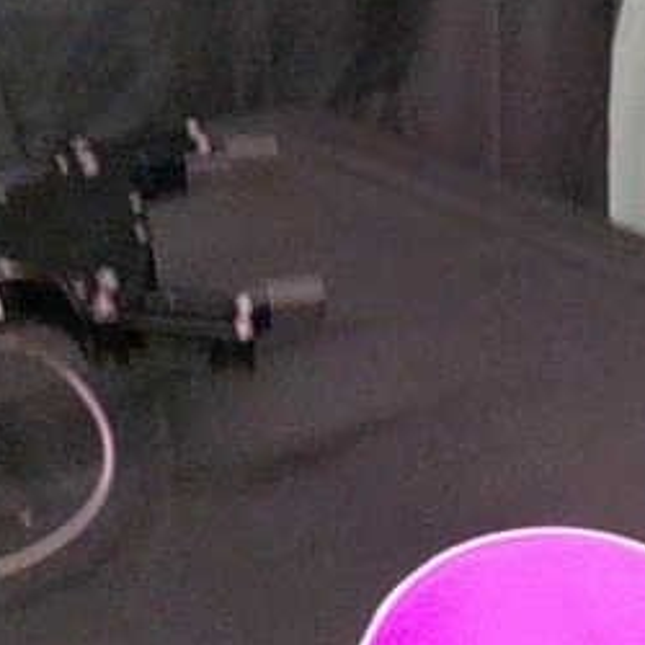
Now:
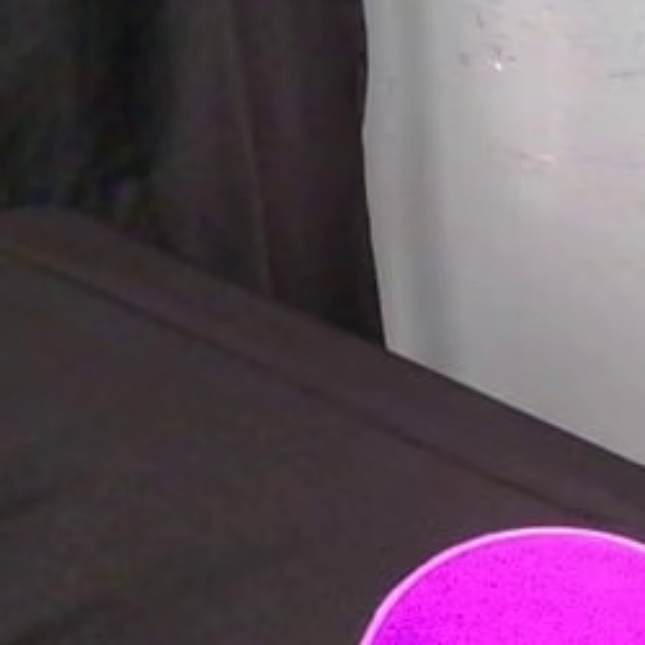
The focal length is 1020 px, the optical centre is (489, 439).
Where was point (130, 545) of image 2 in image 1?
[430, 373]
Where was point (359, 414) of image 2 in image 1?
[630, 286]
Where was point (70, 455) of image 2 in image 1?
[365, 301]
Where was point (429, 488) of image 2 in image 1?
out of view
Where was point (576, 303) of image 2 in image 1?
out of view
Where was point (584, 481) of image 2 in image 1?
out of view
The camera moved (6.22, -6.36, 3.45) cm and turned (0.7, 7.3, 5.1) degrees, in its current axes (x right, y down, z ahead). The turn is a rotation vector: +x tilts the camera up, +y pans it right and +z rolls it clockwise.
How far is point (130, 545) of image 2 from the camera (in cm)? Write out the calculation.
In image 1: (430, 373)
Lens distortion: small
With the camera's turn undone = (430, 373) rotated by (-0.7, -7.3, -5.1) degrees = (293, 396)
Disparity in x = 293 − 130 = 163 px
Pixels from centre = 293 − 489 = -196 px
Depth = (focal length × move right − pixels from centre × move ahead) / disparity = (1020 × 6.22 − (-196) × 3.45) / 163 = (6344.4 − (-676.2)) / 163 = 7020.6 / 163 = 43.1 cm
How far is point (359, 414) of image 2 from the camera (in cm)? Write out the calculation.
In image 1: (630, 286)
Lens distortion: small
With the camera's turn undone = (630, 286) rotated by (-0.7, -7.3, -5.1) degrees = (486, 294)
Disparity in x = 486 − 359 = 127 px
Pixels from centre = 486 − 489 = -3 px
Depth = (focal length × move right − pixels from centre × move ahead) / disparity = (1020 × 6.22 − (-3) × 3.45) / 127 = (6344.4 − (-10.35)) / 127 = 6354.75 / 127 = 50.0 cm
